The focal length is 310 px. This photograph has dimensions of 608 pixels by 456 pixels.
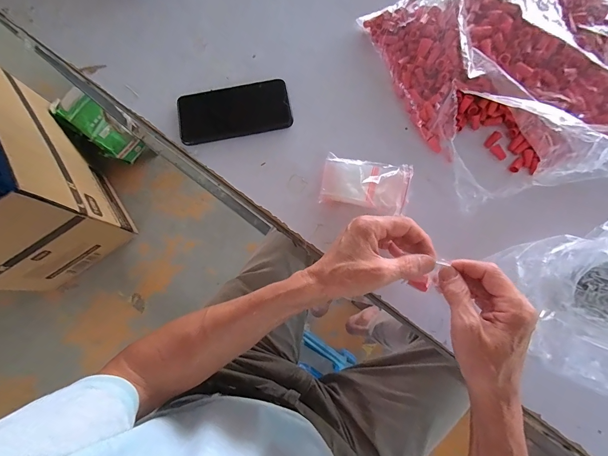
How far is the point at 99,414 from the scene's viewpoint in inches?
10.34

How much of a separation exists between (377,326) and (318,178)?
486 millimetres

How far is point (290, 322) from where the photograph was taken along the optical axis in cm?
53.2

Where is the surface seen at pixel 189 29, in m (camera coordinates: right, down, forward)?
(-0.180, -0.312, 0.488)

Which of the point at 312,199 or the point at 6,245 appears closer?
the point at 312,199

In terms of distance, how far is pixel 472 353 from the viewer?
10.93 inches

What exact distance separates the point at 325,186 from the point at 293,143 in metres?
0.081

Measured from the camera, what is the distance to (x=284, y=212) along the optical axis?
0.419 m

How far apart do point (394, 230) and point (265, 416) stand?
0.851ft

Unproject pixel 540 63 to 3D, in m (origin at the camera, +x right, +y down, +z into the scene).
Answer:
(0.311, -0.216, 0.408)

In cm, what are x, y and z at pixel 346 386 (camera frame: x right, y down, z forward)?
(7.0, 26.6, 52.0)

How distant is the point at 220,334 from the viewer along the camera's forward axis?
0.327 metres

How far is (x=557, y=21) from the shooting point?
1.318 feet

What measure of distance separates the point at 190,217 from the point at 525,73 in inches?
43.41

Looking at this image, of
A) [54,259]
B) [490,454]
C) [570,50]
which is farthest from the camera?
[54,259]

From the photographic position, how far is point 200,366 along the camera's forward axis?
1.112ft

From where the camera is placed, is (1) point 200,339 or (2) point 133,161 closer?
(1) point 200,339

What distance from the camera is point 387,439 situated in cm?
45.4

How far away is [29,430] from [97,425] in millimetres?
43

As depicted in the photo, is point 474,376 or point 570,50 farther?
point 570,50

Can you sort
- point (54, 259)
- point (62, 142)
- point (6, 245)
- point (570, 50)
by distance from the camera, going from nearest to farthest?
1. point (570, 50)
2. point (6, 245)
3. point (54, 259)
4. point (62, 142)

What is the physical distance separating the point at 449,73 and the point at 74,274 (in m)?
1.330

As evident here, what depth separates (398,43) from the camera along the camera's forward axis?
0.451m
